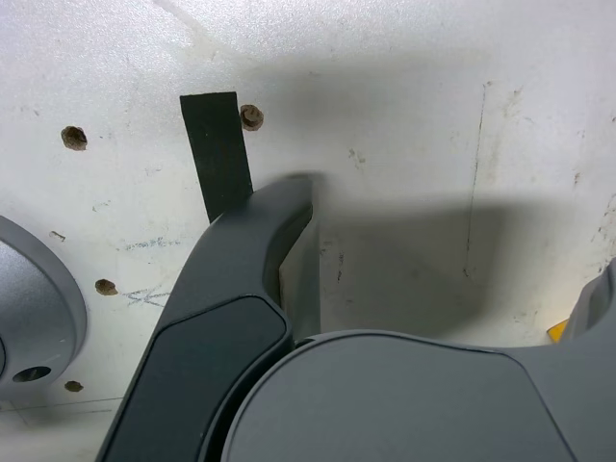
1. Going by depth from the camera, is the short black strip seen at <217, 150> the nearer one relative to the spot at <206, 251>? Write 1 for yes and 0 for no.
0
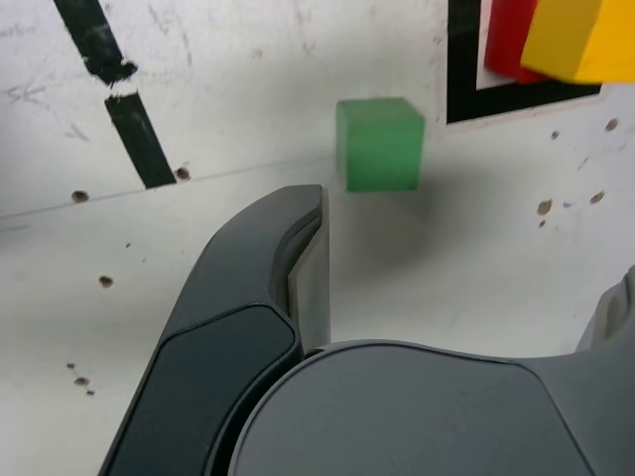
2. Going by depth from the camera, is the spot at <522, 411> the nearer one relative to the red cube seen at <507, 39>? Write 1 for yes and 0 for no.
1
